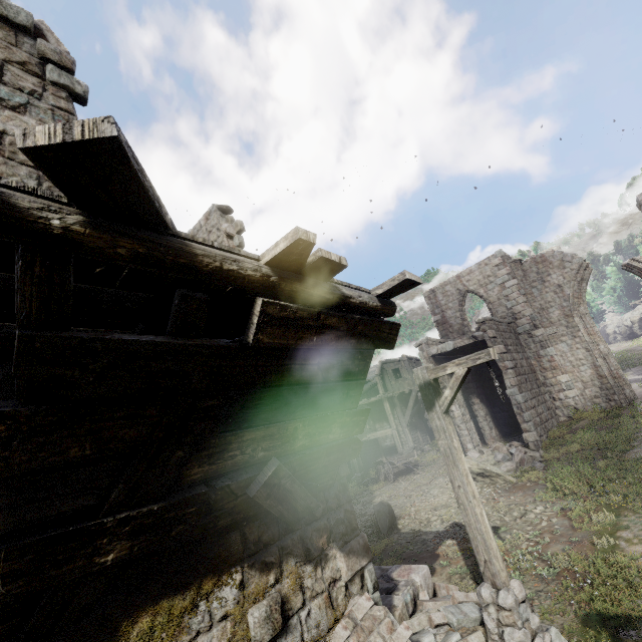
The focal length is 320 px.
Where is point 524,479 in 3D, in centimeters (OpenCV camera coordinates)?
(741, 580, 1171)

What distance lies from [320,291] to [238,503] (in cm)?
256

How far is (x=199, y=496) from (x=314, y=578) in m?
2.42

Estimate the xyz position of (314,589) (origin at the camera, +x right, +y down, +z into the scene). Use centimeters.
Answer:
(-9, 361, 432)

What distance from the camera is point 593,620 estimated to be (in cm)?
535

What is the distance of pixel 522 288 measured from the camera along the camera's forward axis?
20.0 meters

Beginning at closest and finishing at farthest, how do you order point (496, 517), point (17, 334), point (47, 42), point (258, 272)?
point (17, 334)
point (258, 272)
point (47, 42)
point (496, 517)

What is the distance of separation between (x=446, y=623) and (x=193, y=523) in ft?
17.0

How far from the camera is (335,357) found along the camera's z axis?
4.36m

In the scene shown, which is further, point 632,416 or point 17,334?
point 632,416

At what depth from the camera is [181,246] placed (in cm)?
251

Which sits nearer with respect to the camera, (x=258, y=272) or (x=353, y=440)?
(x=258, y=272)

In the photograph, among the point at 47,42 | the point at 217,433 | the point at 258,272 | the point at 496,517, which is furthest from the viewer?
the point at 496,517

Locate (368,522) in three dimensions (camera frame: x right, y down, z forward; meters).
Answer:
(2.02, 8.54, 13.62)

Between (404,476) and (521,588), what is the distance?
15797 millimetres

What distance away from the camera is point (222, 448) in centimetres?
337

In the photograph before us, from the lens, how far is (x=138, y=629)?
115 inches

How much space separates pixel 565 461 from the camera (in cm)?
1228

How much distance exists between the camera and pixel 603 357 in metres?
17.2

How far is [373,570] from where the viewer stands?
16.8 feet

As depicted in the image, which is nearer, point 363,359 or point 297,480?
point 297,480

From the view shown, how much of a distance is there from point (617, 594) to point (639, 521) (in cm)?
286

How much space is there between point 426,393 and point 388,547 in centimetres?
758
